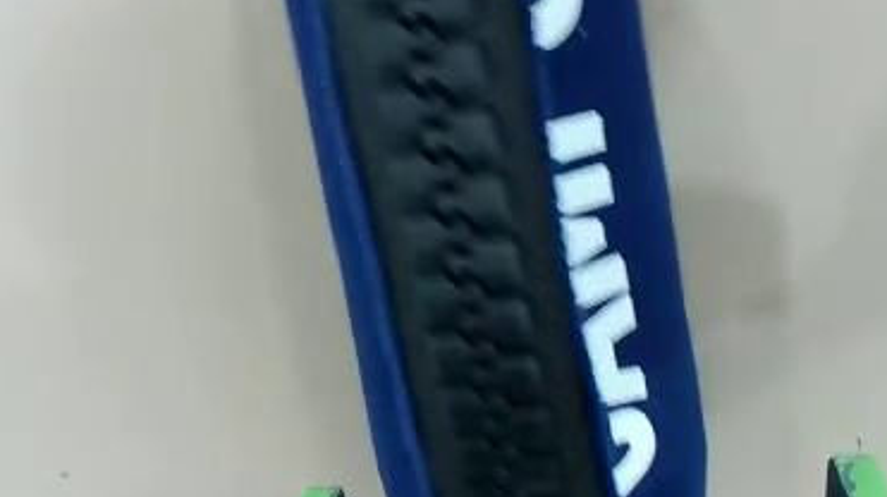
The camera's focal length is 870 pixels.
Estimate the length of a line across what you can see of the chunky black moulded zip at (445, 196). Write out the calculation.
Actual size ~ 2.3 cm
Opposite edges: (372, 210), (549, 178)
Size in pixels = sqrt((549 - 372)**2 + (210 - 178)**2) = 180 px
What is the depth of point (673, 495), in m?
0.206
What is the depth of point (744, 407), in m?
0.220
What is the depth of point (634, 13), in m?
0.183
